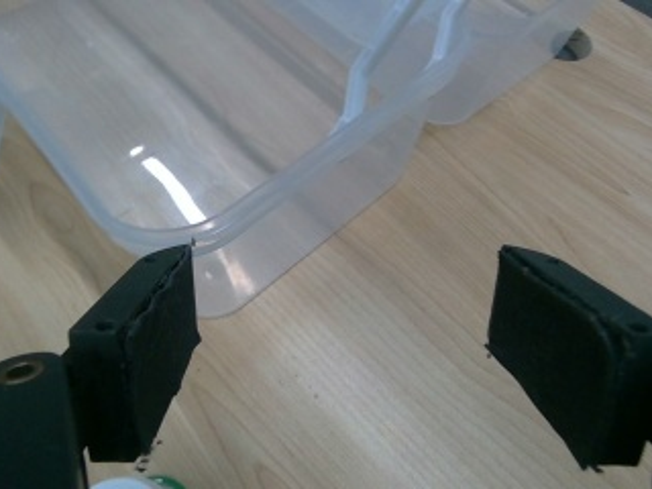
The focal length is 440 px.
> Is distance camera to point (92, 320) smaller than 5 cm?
No.
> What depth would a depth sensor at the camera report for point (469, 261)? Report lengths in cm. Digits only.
26.8
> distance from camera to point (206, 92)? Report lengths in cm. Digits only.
31.2
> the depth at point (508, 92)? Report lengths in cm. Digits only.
33.9
